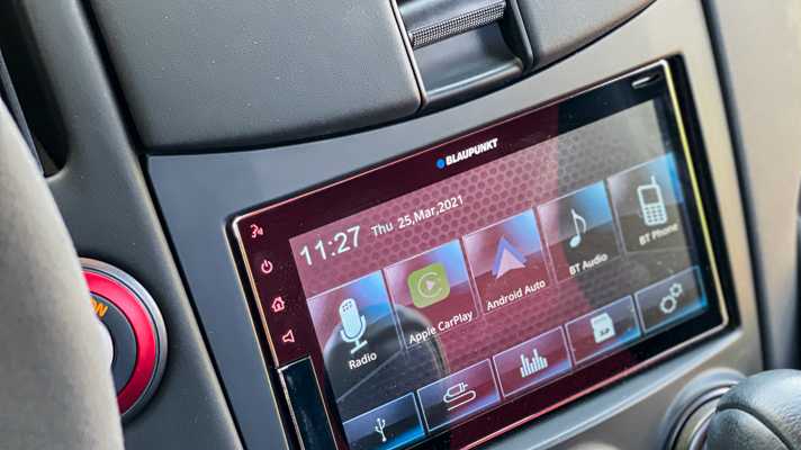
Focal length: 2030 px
Roughly how long would you say the screen bezel at pixel (424, 174) is? Tell me briefly.
164 millimeters.
I'd like the real length of the red ignition button at pixel (127, 333), please. Tell me briefly.
About 45 millimeters, I think.
Length of the car stereo display at pixel (483, 281)? Tell me briefly.
161 millimeters end to end.
